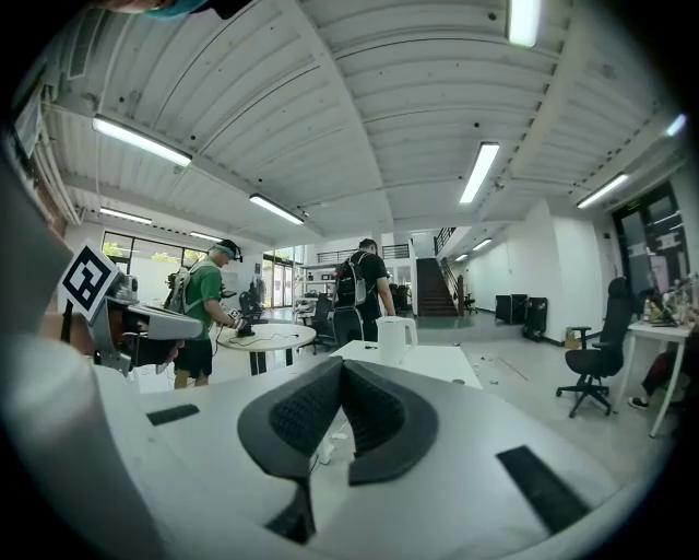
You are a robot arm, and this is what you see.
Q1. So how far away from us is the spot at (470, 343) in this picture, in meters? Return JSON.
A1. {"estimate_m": 2.56}

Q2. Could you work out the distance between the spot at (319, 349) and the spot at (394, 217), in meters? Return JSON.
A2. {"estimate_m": 3.12}

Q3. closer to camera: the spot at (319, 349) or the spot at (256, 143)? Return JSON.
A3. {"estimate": "spot at (256, 143)"}

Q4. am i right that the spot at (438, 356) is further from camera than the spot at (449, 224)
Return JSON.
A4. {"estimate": false}

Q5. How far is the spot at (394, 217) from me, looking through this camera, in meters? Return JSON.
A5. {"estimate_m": 3.41}

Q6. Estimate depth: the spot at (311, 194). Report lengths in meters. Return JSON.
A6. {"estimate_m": 2.55}

